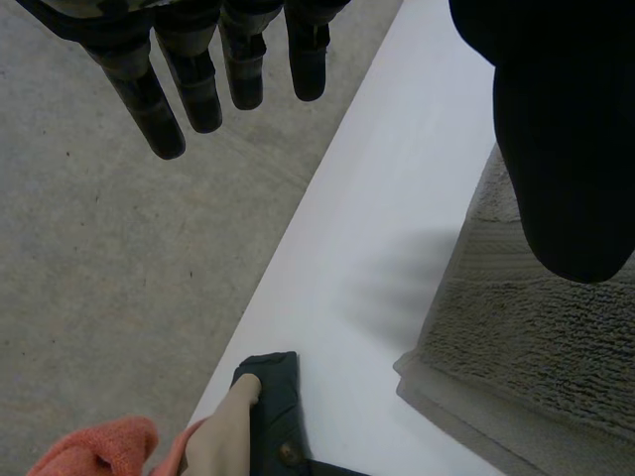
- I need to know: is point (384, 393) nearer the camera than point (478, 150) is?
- Yes.
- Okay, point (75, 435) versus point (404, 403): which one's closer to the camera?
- Pretty sure it's point (404, 403).
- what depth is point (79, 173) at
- About 52.6 cm.
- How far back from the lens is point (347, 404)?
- The depth is 26.5 cm.
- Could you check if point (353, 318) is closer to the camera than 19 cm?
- No.
